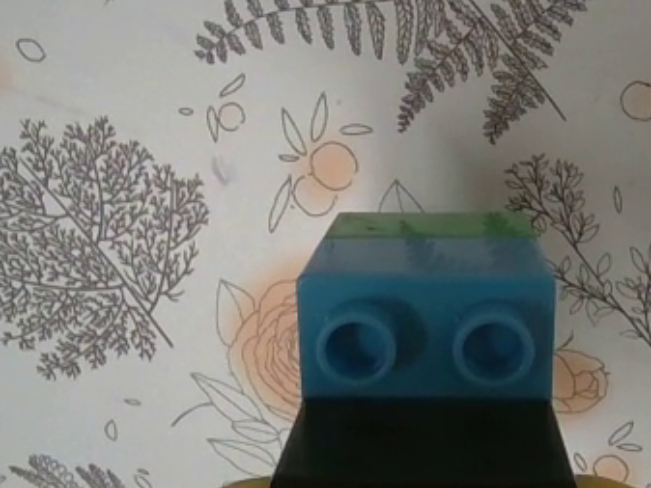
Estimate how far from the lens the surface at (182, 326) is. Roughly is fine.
Roughly 18 cm.
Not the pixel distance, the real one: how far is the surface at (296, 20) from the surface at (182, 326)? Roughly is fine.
Roughly 7 cm.
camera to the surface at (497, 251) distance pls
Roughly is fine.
Roughly 10 cm.
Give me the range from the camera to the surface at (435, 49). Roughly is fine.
Roughly 16 cm.
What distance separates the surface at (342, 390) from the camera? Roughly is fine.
Roughly 9 cm.
